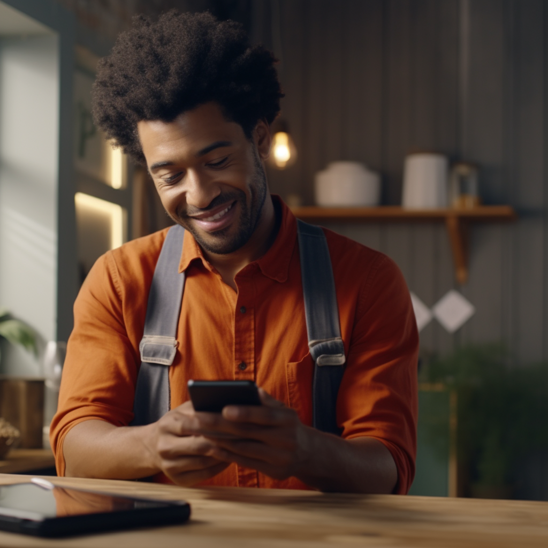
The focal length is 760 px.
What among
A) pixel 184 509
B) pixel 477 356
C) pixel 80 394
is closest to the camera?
pixel 184 509

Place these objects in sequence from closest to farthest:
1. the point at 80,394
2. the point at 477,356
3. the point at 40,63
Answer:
the point at 80,394 → the point at 40,63 → the point at 477,356

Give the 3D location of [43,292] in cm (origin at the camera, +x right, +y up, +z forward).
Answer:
(-78, -6, 256)

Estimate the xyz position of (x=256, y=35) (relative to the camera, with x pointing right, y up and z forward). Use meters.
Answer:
(-0.10, 1.37, 4.36)

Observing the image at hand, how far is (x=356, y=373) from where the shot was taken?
1293 millimetres

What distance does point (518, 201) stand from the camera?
4.00m

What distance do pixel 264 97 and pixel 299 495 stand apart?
852 millimetres

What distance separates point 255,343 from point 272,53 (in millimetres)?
643

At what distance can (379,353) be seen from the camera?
130cm

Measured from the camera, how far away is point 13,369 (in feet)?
8.40

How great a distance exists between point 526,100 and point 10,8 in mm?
2714

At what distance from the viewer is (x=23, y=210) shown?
8.46 feet

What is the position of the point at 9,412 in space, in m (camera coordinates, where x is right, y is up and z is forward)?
(-0.76, -0.40, 2.18)

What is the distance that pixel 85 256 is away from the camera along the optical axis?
9.20 feet

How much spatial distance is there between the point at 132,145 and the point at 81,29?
1393 mm

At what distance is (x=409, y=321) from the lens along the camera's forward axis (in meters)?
1.37

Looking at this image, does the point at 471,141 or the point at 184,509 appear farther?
the point at 471,141

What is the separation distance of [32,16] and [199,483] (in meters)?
1.76

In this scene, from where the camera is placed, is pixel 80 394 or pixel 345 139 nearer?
pixel 80 394

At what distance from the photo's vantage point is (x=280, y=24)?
14.3ft

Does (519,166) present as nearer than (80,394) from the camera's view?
No

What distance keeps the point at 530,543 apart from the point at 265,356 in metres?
0.70

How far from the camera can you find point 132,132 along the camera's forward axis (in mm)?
1504
